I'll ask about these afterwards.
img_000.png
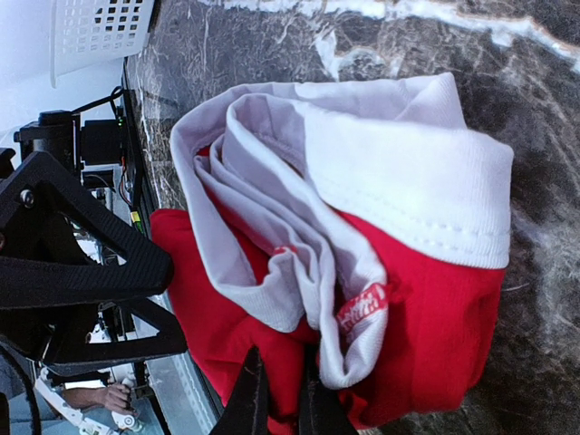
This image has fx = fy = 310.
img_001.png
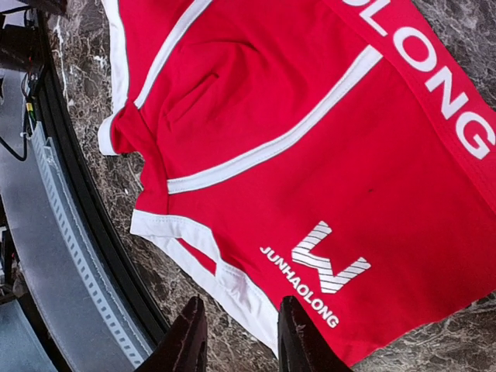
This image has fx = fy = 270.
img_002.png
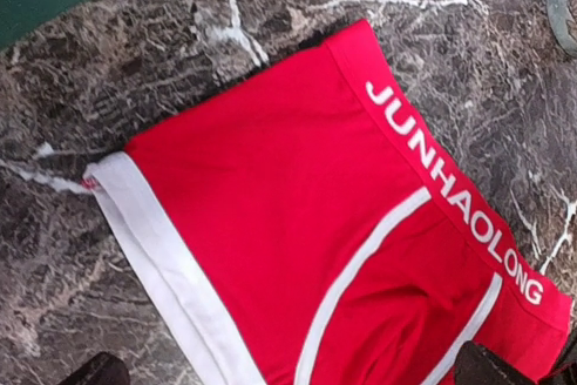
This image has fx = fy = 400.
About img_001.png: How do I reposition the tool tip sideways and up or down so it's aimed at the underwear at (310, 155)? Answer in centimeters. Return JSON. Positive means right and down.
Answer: {"right_cm": 3.3, "down_cm": -4.6}
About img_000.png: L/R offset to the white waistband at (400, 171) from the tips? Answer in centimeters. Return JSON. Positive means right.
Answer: {"right_cm": 1.9}
